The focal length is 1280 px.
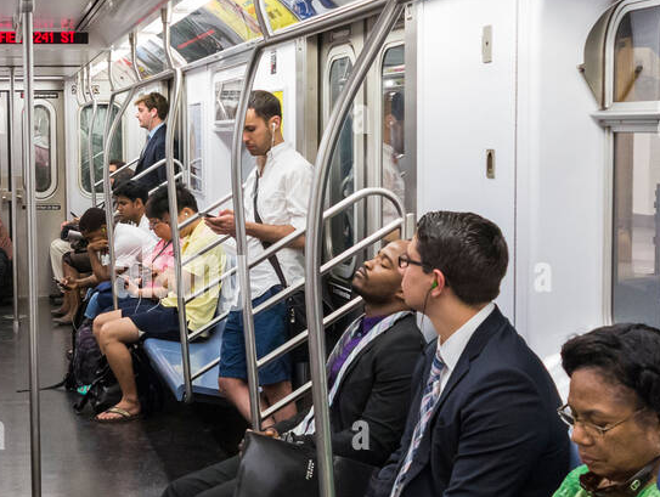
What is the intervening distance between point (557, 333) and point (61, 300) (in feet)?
31.4

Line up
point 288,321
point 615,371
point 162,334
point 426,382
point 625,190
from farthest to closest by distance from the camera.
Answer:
1. point 162,334
2. point 288,321
3. point 625,190
4. point 426,382
5. point 615,371

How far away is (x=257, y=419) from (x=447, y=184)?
1.48 m

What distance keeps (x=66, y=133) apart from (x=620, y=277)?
11484mm

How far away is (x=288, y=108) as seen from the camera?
7.77m

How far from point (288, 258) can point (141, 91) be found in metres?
7.75

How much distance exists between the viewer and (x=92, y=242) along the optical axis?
30.0 ft

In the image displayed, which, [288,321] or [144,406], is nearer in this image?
[288,321]

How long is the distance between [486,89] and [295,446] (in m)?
1.64

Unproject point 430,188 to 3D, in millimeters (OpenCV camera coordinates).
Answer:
(389, -230, 5120)

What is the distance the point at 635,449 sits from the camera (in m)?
2.56

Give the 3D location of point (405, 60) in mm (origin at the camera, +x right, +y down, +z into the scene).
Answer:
(308, -788, 5515)

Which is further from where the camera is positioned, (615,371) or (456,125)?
(456,125)

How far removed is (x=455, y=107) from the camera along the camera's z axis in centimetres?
481

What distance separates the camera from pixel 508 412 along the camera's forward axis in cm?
300

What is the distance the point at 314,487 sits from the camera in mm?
3354

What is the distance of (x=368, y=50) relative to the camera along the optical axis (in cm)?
286

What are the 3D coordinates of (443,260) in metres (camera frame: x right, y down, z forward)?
(0.28, 0.03, 3.28)

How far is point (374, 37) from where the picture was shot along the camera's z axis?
9.51ft

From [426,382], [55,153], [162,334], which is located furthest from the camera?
[55,153]

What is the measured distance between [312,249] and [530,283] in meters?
1.65

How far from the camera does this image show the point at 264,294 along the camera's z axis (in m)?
6.48

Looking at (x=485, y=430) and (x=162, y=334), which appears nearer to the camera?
(x=485, y=430)
